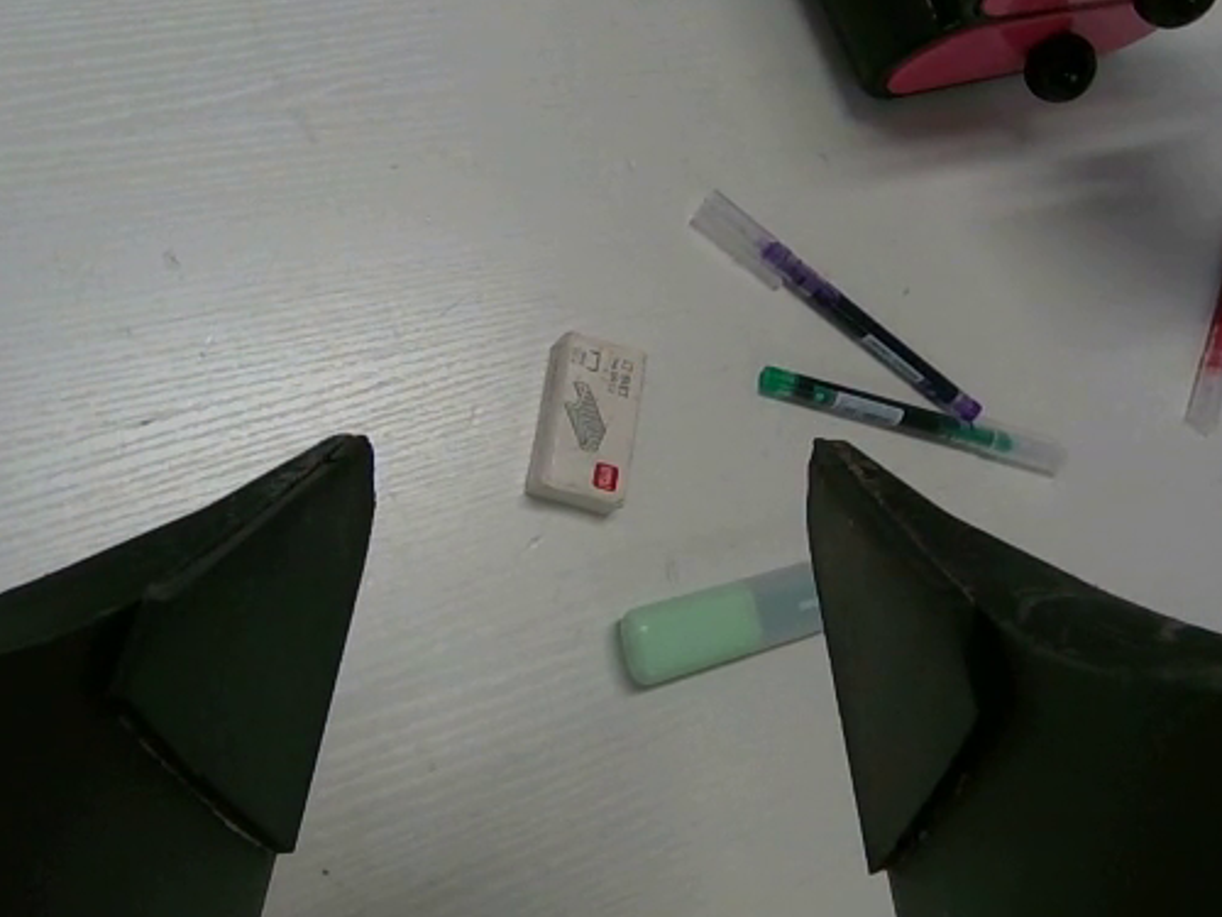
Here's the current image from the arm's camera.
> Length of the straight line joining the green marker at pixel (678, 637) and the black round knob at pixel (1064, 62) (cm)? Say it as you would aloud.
Thirty centimetres.
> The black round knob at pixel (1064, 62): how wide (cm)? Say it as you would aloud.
Three centimetres.
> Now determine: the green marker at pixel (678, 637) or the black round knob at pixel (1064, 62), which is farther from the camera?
The black round knob.
